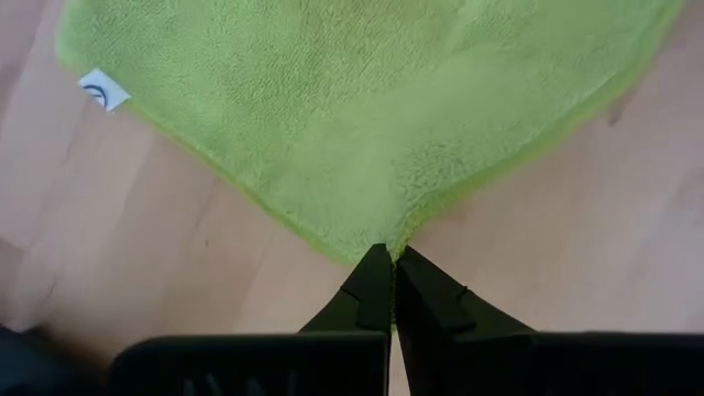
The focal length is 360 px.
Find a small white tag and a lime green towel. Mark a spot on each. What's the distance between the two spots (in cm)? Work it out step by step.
Small white tag: pixel (108, 94), depth ≈ 21.3 cm
Lime green towel: pixel (358, 105), depth ≈ 19.7 cm
Gap across the image ≈ 15.1 cm
Depth gap = 21.3 - 19.7 = 1.6 cm
Distance = √(gap across the image² + depth gap²) = √(15.1² + 1.6²) = 15.2 cm
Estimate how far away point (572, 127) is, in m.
0.194
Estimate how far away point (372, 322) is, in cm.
6.2
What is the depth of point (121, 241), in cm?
22.4
